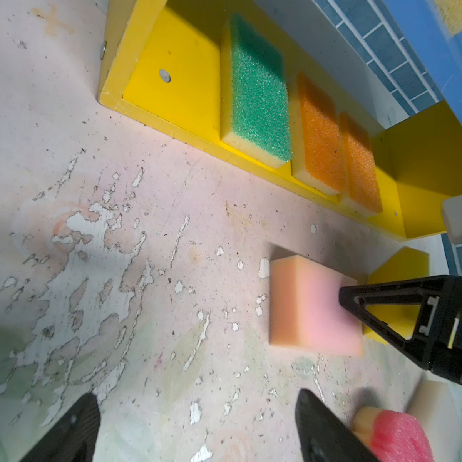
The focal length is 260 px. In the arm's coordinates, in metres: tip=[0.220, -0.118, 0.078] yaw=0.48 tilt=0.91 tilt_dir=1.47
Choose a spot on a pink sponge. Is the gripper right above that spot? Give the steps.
Pink sponge: pixel (390, 432)
Where the gripper would land: (119, 374)
Gap right in the image ≈ 0.255 m
Gap up in the image ≈ -0.067 m
Image right, in the arm's axes = (cos(yaw), sin(yaw)) = (cos(0.48), sin(0.48)) = (0.887, 0.462)
Image up, in the arm's axes = (-sin(yaw), cos(yaw)) = (-0.462, 0.887)
Move = gap right · image right + gap up · image up = 0.255 · (0.887, 0.462) + (-0.067) · (-0.462, 0.887) = (0.257, 0.058) m
Goal = tip + move = (0.220, -0.118) + (0.257, 0.058) = (0.477, -0.060) m
Length of the move = √(0.257² + 0.058²) = 0.263 m
Lined up (within 0.02 m)? 0.263 ≥ 0.02, so no
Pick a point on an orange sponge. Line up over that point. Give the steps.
Orange sponge: pixel (362, 199)
Where the gripper would land: (119, 374)
Gap right in the image ≈ 0.271 m
Gap up in the image ≈ 0.161 m
Image right, in the arm's axes = (cos(yaw), sin(yaw)) = (cos(0.48), sin(0.48)) = (0.887, 0.462)
Image up, in the arm's axes = (-sin(yaw), cos(yaw)) = (-0.462, 0.887)
Move = gap right · image right + gap up · image up = 0.271 · (0.887, 0.462) + 0.161 · (-0.462, 0.887) = (0.166, 0.268) m
Goal = tip + move = (0.220, -0.118) + (0.166, 0.268) = (0.386, 0.150) m
Length of the move = √(0.166² + 0.268²) = 0.315 m
Lined up to begin with (within 0.02 m)? 0.315 ≥ 0.02, so no
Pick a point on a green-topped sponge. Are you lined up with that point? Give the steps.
Green-topped sponge: pixel (255, 104)
Where the gripper would land: (119, 374)
Gap right in the image ≈ 0.089 m
Gap up in the image ≈ 0.194 m
Image right, in the arm's axes = (cos(yaw), sin(yaw)) = (cos(0.48), sin(0.48)) = (0.887, 0.462)
Image up, in the arm's axes = (-sin(yaw), cos(yaw)) = (-0.462, 0.887)
Move = gap right · image right + gap up · image up = 0.089 · (0.887, 0.462) + 0.194 · (-0.462, 0.887) = (-0.011, 0.213) m
Goal = tip + move = (0.220, -0.118) + (-0.011, 0.213) = (0.209, 0.095) m
Length of the move = √((-0.011)² + 0.213²) = 0.213 m
Lined up (within 0.02 m)? 0.213 ≥ 0.02, so no
